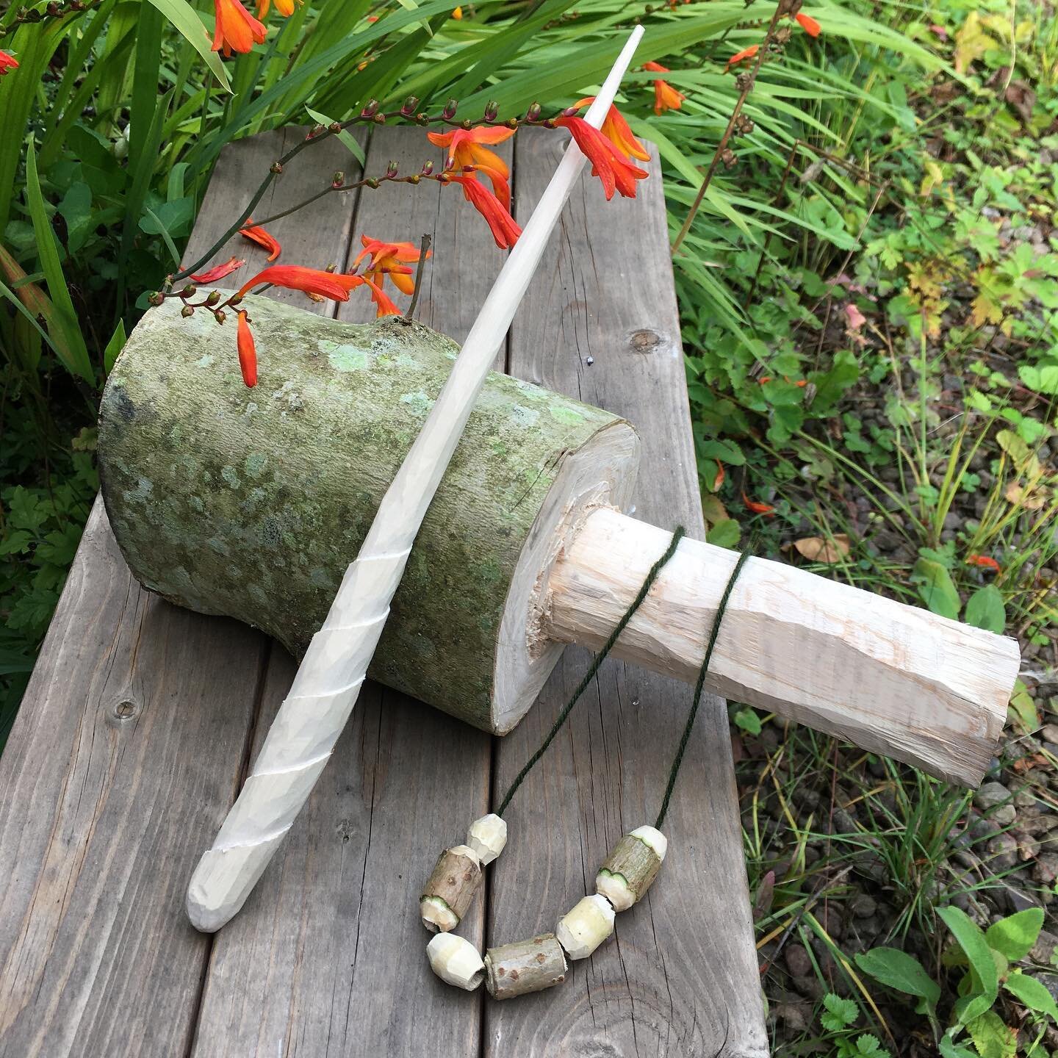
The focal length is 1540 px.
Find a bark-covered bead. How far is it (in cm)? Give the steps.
Pixel: (524, 966)
Edges: (485, 979), (564, 954)
Size in pixels = sqrt((564 - 485)^2 + (979 - 954)^2) = 83 px
Physical size: about 2.6 cm
Depth = focal length * physical size / size in pixels = 1540 * 2.6 / 83 = 48.2 cm
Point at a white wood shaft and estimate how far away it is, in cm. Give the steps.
Pixel: (372, 585)
Edges: (206, 928), (638, 26)
Size in pixels = sqrt((638 - 206)^2 + (928 - 26)^2) = 1000 px
Physical size: about 32.4 cm
Depth = focal length * physical size / size in pixels = 1540 * 32.4 / 1000 = 49.9 cm
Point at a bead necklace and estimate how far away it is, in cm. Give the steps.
Pixel: (610, 878)
Edges: (473, 990), (746, 551)
Size in pixels = sqrt((746 - 473)^2 + (990 - 551)^2) = 517 px
Physical size: about 16.8 cm
Depth = focal length * physical size / size in pixels = 1540 * 16.8 / 517 = 50.0 cm
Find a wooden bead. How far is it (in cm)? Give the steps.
Pixel: (450, 889)
Edges: (430, 931), (469, 848)
Size in pixels = sqrt((469 - 430)^2 + (931 - 848)^2) = 92 px
Physical size: about 3.0 cm
Depth = focal length * physical size / size in pixels = 1540 * 3.0 / 92 = 50.2 cm
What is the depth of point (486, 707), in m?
0.532
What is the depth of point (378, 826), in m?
0.534
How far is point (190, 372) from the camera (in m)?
0.540
